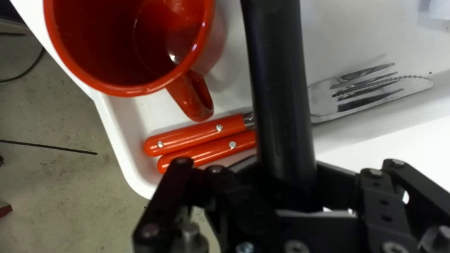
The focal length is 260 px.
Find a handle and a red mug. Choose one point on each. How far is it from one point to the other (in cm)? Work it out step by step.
Handle: pixel (183, 138), depth ≈ 20.9 cm
Red mug: pixel (138, 46), depth ≈ 21.2 cm
Offset across the image ≈ 8.4 cm
Depth offset = 21.2 - 20.9 = 0.3 cm
Distance = √(offset across the image² + depth offset²) = √(8.4² + 0.3²) = 8.4 cm
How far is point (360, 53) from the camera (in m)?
0.19
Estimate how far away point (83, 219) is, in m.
1.14
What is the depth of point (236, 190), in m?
0.11
